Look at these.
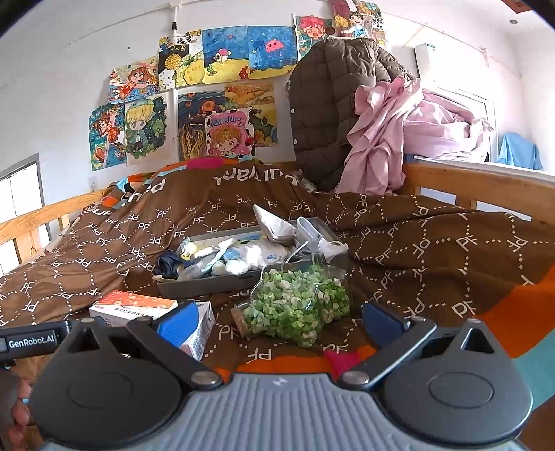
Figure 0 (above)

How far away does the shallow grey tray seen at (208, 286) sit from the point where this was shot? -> 0.430 metres
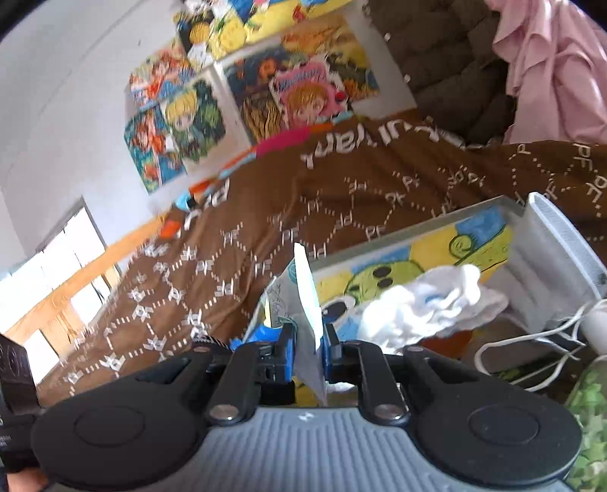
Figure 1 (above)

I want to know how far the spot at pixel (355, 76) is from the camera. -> 0.846 metres
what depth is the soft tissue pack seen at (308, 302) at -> 0.129 metres
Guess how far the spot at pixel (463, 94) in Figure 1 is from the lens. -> 0.465 metres
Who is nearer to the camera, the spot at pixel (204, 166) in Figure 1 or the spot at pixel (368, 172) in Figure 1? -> the spot at pixel (368, 172) in Figure 1
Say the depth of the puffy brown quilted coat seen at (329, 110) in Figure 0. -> 0.861 metres
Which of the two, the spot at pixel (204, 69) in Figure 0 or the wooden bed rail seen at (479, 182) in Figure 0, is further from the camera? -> the spot at pixel (204, 69) in Figure 0
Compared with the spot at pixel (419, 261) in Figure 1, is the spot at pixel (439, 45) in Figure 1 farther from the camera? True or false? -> true
